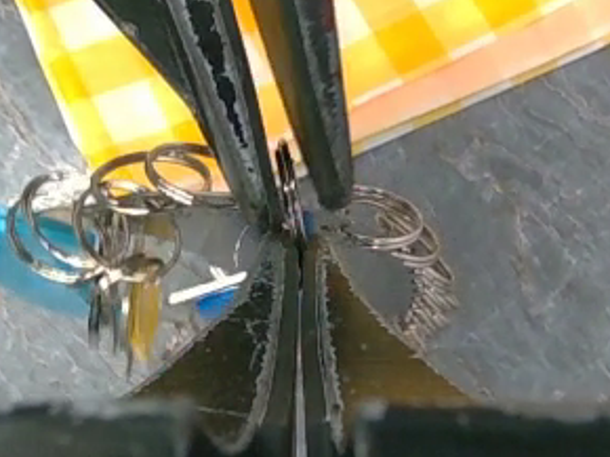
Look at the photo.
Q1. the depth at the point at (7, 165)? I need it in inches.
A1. 14.3 in from the camera.

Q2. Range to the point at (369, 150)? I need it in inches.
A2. The camera is 14.8 in from the point at (369, 150).

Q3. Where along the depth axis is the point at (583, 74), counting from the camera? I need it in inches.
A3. 15.3 in from the camera.

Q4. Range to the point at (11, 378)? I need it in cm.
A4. It's roughly 34.9 cm from the lens.

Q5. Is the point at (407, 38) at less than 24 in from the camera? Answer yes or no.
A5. Yes.

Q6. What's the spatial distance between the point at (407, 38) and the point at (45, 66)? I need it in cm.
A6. approx 16.7 cm

